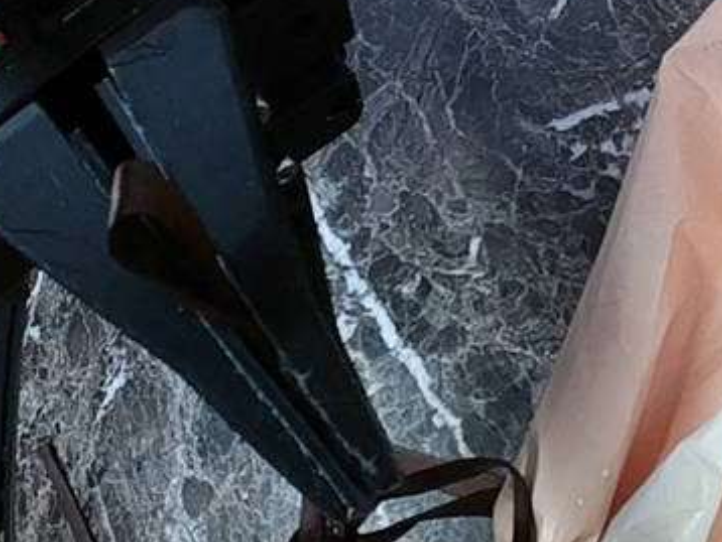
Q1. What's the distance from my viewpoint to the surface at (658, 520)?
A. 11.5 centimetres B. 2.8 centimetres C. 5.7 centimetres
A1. A. 11.5 centimetres

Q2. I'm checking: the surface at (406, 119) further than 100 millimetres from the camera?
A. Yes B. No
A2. A. Yes

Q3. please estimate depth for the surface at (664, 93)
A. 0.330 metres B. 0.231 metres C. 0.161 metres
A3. C. 0.161 metres

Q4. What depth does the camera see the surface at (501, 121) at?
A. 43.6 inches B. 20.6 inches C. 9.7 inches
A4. C. 9.7 inches

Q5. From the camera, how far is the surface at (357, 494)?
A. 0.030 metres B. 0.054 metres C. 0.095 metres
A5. C. 0.095 metres

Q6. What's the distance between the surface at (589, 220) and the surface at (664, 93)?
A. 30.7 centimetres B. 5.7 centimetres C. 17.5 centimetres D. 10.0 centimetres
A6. B. 5.7 centimetres

